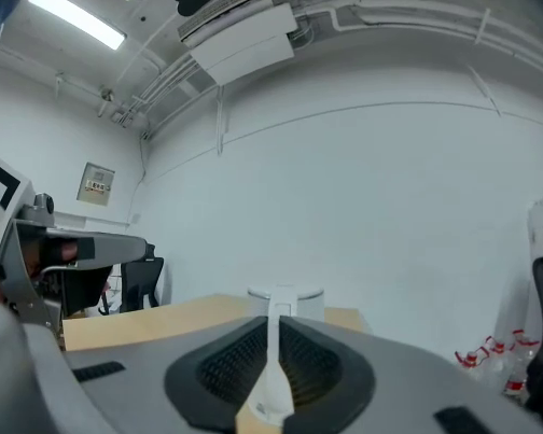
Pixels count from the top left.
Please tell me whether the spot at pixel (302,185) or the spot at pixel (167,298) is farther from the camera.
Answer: The spot at pixel (167,298) is the farther one.
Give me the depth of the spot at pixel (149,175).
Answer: Somewhere near 2.05 m.
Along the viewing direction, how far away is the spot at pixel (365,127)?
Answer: Close to 0.95 m.
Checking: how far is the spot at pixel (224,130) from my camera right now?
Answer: I'd say 1.52 m.
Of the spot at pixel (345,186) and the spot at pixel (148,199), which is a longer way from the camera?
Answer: The spot at pixel (148,199), it's more distant.
